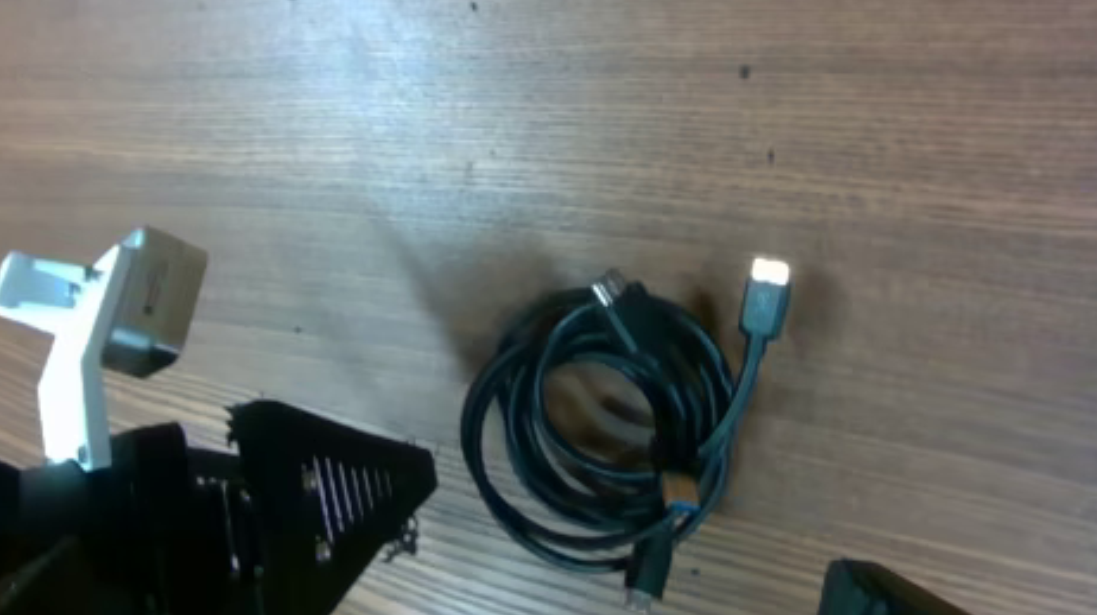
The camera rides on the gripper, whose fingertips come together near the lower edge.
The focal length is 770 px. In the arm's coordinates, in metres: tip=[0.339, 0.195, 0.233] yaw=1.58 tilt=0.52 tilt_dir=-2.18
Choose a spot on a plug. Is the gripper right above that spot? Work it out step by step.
Plug: pixel (765, 300)
Spot straight below the gripper: (721, 325)
Offset right in the picture ≈ 0.019 m
Offset up in the picture ≈ 0.015 m
Picture right, in the arm's axes = (cos(yaw), sin(yaw)) = (cos(1.58), sin(1.58)) = (-0.009, 1.000)
Picture up, in the arm's axes = (-sin(yaw), cos(yaw)) = (-1.000, -0.009)
Move = offset right × picture right + offset up × picture up = 0.019 × (-0.009, 1.000) + 0.015 × (-1.000, -0.009) = (-0.015, 0.019) m
New position = tip + move = (0.339, 0.195) + (-0.015, 0.019) = (0.324, 0.214) m
Length of the move = √((-0.015)² + 0.019²) = 0.024 m
Lined up (within 0.02 m)? 0.024 ≥ 0.02, so no
